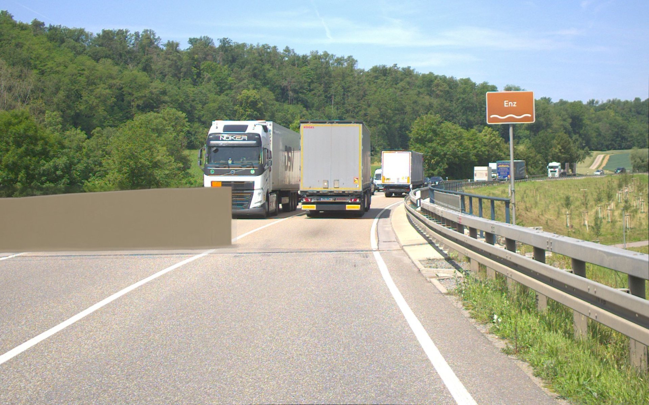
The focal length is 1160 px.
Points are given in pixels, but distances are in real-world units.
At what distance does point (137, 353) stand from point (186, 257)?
12601 millimetres

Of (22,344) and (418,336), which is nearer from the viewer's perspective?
(22,344)

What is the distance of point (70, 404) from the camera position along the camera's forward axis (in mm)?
7876

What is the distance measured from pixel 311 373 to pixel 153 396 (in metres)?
1.47

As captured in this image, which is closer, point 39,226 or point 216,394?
point 216,394

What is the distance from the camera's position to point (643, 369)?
26.7 ft

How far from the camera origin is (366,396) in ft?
27.2

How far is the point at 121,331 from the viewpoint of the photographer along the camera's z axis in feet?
38.0

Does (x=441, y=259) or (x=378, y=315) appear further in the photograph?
(x=441, y=259)

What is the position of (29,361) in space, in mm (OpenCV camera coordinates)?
(-2433, 1350, 9627)

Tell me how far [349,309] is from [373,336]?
2361mm

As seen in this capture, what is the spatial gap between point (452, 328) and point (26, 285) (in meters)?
7.07

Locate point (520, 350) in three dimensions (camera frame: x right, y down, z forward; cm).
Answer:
(177, 135, 1033)

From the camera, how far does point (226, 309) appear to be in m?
13.6

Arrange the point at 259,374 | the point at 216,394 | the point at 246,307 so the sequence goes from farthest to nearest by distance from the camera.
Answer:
the point at 246,307, the point at 259,374, the point at 216,394

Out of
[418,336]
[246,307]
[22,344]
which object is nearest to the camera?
[22,344]

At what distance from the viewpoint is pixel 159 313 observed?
42.6ft

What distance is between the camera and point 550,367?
9.36 m

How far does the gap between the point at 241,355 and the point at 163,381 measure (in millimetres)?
1395

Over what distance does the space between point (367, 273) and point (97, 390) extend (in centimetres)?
1103

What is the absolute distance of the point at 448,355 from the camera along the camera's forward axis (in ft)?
33.3

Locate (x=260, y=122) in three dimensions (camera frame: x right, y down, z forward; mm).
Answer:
(-2588, -3144, 48207)

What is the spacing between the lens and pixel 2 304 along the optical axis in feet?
45.5
